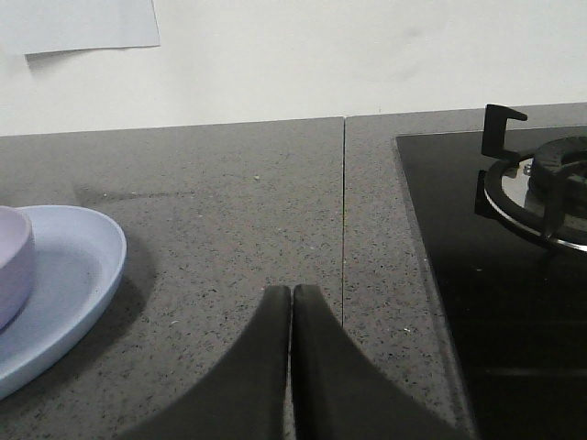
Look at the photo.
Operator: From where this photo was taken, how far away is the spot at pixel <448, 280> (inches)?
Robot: 11.5 in
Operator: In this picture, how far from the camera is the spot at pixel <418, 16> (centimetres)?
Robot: 57.6 cm
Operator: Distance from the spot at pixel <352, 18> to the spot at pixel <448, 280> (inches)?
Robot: 16.1 in
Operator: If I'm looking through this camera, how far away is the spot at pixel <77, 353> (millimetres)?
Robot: 267 mm
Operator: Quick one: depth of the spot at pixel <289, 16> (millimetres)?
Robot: 589 mm
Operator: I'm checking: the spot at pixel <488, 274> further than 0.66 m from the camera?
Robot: no
